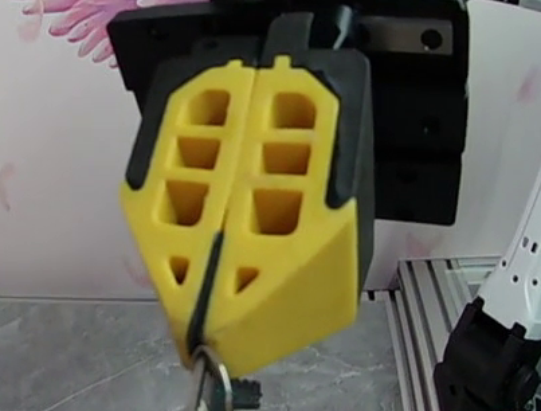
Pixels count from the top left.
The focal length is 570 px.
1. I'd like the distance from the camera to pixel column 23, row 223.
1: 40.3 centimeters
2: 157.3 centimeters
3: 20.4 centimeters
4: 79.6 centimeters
4
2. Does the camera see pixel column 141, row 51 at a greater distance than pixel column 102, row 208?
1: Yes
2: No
2
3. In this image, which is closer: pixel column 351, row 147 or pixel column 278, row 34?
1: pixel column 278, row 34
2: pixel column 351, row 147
2
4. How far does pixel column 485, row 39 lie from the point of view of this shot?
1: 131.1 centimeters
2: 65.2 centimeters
2
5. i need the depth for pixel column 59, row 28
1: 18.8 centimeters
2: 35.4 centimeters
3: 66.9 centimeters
3
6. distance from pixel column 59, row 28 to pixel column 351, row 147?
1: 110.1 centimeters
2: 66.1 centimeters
2
